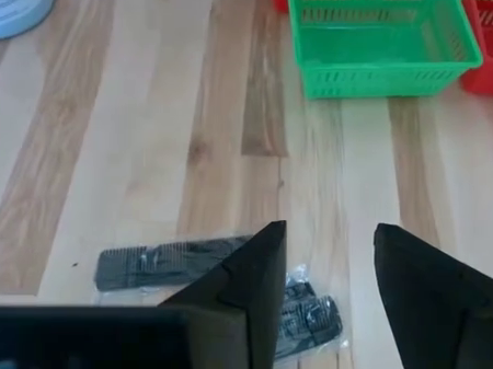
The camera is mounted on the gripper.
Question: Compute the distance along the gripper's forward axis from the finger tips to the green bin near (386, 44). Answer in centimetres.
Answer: The green bin near (386, 44) is 29 cm ahead.

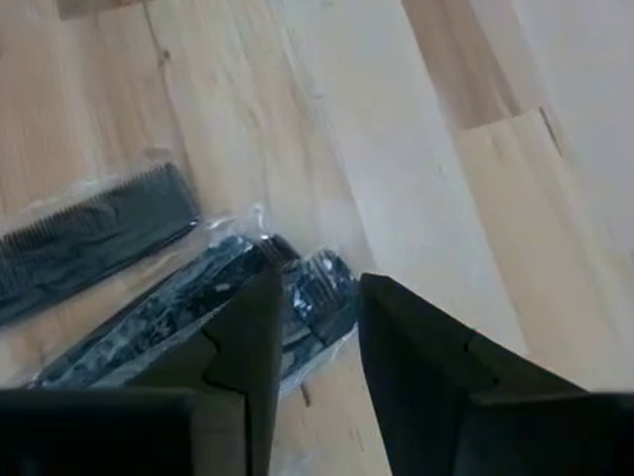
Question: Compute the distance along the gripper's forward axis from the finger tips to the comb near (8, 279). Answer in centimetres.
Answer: The comb near (8, 279) is 6 cm ahead.

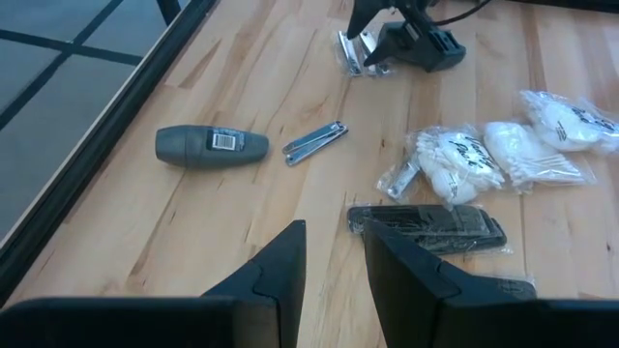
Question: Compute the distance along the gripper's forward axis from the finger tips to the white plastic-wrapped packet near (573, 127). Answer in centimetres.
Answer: The white plastic-wrapped packet near (573, 127) is 22 cm ahead.

